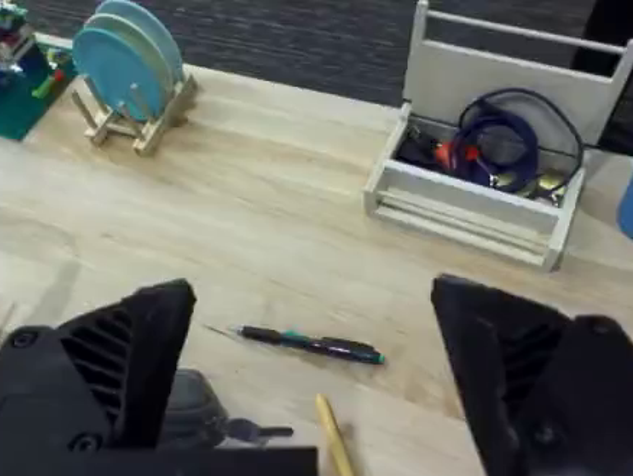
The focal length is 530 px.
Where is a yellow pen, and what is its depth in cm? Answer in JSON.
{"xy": [338, 456], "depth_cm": 42.4}
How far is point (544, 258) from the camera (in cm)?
48.2
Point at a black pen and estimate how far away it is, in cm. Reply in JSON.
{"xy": [311, 345], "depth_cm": 47.1}
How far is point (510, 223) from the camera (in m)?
0.506
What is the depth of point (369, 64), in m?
1.904
